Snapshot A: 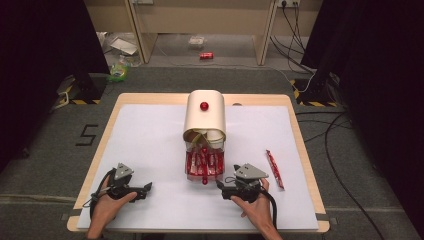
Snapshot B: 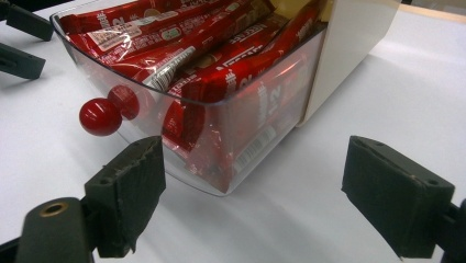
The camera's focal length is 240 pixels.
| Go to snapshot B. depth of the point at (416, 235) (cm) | 6 |
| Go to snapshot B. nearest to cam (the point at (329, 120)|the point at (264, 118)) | point at (264, 118) |
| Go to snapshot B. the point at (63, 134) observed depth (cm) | 18 |
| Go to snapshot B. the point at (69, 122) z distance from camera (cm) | 19 |
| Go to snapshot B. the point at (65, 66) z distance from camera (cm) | 25 |
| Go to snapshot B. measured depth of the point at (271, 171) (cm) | 15 |
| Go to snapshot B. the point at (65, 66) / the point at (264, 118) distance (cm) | 25 |
